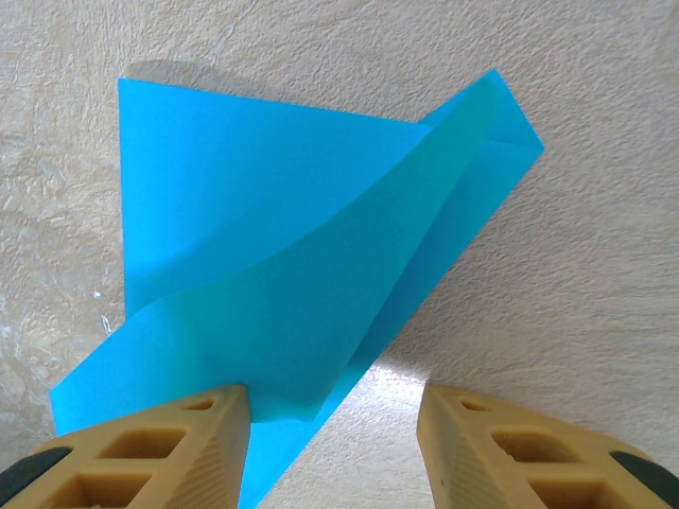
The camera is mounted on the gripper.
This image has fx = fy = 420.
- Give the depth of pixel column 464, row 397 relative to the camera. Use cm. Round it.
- 8cm.
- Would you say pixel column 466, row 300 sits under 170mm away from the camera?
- Yes.
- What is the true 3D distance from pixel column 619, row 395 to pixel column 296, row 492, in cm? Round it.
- 8cm.
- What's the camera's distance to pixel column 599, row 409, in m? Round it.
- 0.08m.
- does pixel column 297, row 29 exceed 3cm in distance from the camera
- Yes.
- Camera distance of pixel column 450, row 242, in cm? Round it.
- 8cm.
